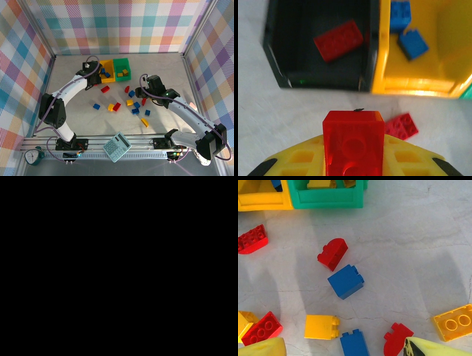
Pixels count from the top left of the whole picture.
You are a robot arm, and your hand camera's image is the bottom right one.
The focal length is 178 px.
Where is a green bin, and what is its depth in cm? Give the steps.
Location: (325, 199)
Edges: (289, 189), (365, 189)
Size in the image = 365 − 289 = 76 px
Actual size ≈ 12.2 cm
Depth = focal length × actual size ÷ size in the image = 178 × 12.2 ÷ 76 = 28.6 cm
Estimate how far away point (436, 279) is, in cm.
25.1
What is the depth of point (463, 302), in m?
0.236
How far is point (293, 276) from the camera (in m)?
0.306
